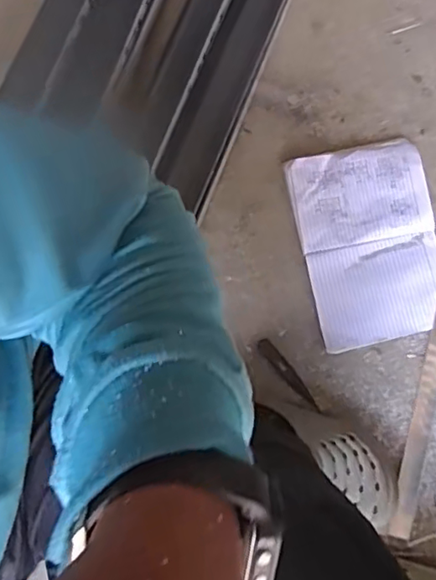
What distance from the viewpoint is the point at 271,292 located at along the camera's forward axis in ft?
2.665

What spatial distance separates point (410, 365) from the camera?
2.589 ft

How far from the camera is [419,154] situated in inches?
31.05

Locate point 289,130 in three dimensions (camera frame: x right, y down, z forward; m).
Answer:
(0.113, -0.250, 0.827)

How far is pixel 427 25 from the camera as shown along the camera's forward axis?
2.676 feet

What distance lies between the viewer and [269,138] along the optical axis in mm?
827

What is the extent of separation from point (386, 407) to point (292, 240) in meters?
0.269

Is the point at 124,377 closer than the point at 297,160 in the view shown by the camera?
Yes

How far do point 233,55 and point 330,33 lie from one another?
0.172 meters

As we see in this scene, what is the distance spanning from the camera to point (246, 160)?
0.827m

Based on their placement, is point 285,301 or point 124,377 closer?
point 124,377

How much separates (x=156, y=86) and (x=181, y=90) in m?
0.037

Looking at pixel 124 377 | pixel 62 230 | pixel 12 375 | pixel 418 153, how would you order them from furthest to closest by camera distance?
1. pixel 418 153
2. pixel 12 375
3. pixel 62 230
4. pixel 124 377

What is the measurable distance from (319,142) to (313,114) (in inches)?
1.82

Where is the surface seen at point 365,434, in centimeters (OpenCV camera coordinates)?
(20.9, 19.4, 78.7)

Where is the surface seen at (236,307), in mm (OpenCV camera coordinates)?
(30, 20, 815)

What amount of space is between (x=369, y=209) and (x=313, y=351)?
22.1 cm

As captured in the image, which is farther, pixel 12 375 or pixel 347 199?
pixel 347 199

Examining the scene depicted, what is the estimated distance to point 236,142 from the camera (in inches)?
32.70

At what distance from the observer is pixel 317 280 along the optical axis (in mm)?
805

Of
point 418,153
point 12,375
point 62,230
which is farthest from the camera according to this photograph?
point 418,153

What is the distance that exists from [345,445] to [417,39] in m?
0.626

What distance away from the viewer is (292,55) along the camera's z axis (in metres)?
0.830
